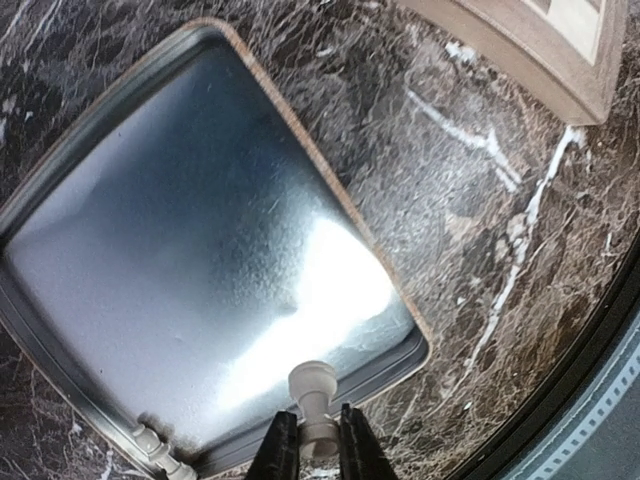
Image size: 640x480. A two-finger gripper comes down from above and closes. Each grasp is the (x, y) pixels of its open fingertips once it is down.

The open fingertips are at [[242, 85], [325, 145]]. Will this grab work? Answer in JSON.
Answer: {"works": false, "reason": "too_narrow"}

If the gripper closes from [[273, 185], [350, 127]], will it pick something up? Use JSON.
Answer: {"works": true}

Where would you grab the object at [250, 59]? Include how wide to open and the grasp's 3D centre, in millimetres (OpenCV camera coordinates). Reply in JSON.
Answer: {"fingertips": [[254, 135], [313, 94]], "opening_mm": 27, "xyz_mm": [-10, -48, 123]}

